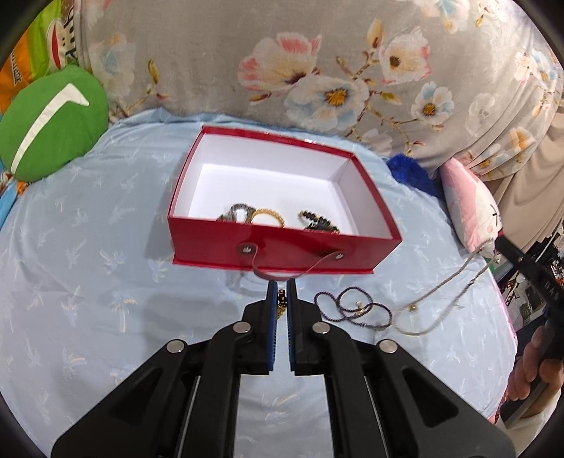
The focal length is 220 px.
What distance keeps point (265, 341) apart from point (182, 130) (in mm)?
550

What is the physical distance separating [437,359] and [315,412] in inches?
9.95

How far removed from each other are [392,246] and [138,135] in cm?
59.2

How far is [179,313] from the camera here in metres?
0.230

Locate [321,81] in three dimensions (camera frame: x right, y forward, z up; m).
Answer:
(0.100, 0.445, 0.367)

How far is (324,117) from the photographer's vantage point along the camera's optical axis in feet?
1.795

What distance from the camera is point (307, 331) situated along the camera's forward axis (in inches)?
3.12

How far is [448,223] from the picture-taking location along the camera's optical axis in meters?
0.576

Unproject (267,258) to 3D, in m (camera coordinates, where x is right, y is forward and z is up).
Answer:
(-0.019, 0.284, -0.038)

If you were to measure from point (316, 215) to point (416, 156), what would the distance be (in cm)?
50.3

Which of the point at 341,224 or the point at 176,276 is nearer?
the point at 176,276

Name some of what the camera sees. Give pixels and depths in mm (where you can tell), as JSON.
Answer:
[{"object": "green cushion", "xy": [49, 123]}, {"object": "bedsheet", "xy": [88, 282]}, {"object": "red box", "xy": [282, 247], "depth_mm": 267}, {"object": "purple bead necklace", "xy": [352, 307]}, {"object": "box strap handle", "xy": [271, 276]}, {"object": "gold chain", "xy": [280, 303]}]

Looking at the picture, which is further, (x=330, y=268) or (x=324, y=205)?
(x=324, y=205)

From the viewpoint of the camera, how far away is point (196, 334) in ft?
0.723

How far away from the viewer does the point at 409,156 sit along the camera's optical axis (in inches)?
24.59

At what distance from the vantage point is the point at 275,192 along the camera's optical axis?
1.380ft

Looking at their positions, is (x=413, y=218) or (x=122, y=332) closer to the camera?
(x=122, y=332)

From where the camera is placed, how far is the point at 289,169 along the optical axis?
1.517ft
